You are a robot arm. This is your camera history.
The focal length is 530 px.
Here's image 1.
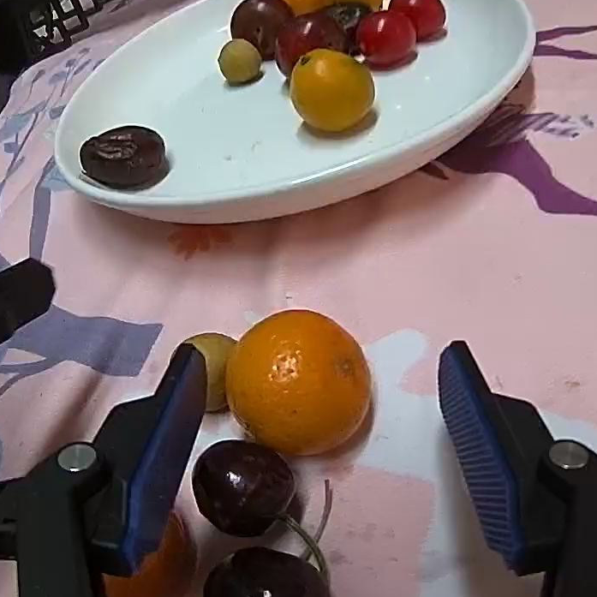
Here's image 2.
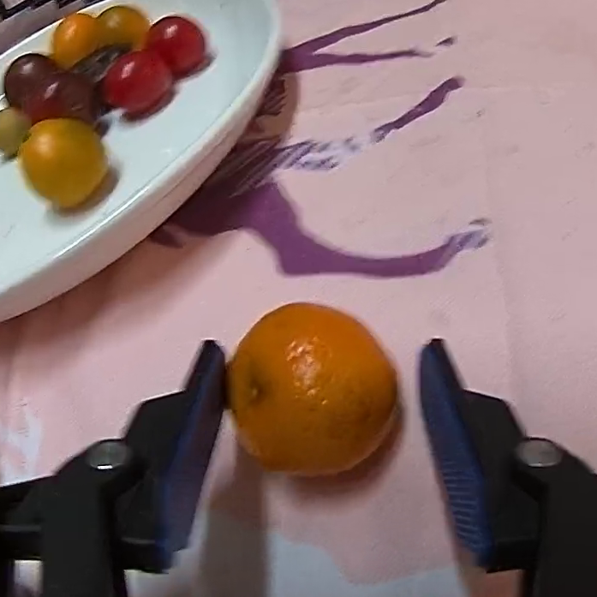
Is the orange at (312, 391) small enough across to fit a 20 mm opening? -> No
